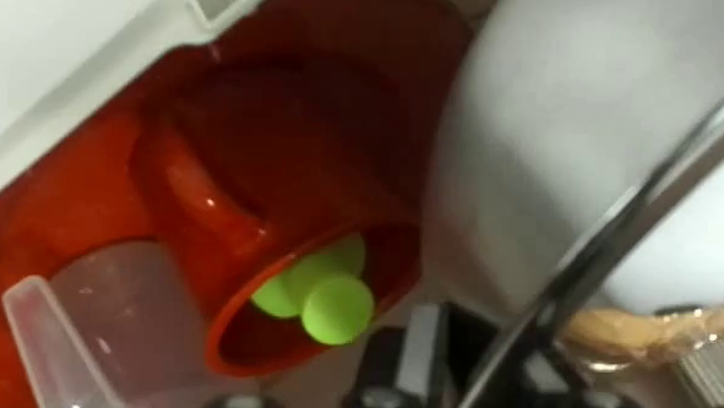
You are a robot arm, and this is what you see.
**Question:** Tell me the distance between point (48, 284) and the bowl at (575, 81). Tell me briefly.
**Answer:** Around 260 mm, point to point.

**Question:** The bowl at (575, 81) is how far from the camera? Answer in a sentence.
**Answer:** I'd estimate 131 mm.

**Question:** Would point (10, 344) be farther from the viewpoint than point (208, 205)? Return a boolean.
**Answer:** True

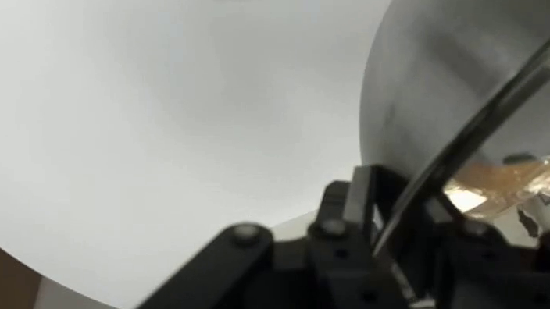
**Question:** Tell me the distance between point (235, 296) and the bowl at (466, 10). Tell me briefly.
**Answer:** Around 81 mm, point to point.

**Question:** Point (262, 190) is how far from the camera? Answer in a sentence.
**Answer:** I'd estimate 639 mm.

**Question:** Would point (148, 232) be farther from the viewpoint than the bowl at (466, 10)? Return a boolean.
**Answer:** True

